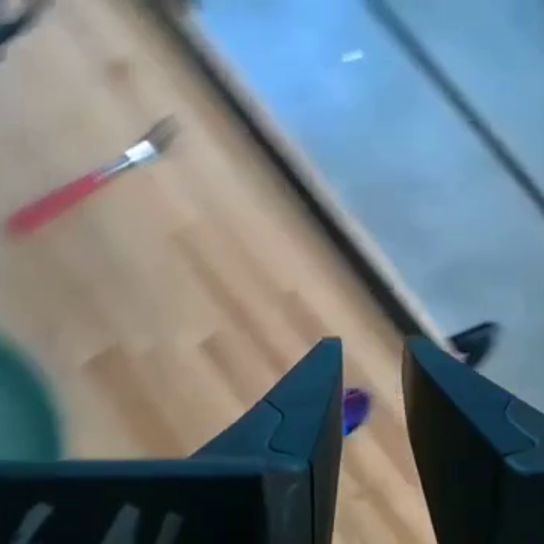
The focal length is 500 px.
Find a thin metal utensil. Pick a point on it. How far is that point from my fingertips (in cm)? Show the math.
Where the fingertips would meet: at (376, 358), depth: about 10.9 cm
Thin metal utensil: at (65, 197), depth: about 49.5 cm
Forward = object depth - fingertip depth = 49.5 - 10.9 = 38.6 cm
Right of the fingertips: about -27.6 cm
Down from the fingertips: about -9.6 cm
Distance = sqrt(forward^2 + right^2 + down^2) = sqrt(38.6^2 + (-27.6)^2 + (-9.6)^2) = 48.4 cm
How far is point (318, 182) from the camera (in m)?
0.587
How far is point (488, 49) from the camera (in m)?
2.286
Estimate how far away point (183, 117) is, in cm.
57.5
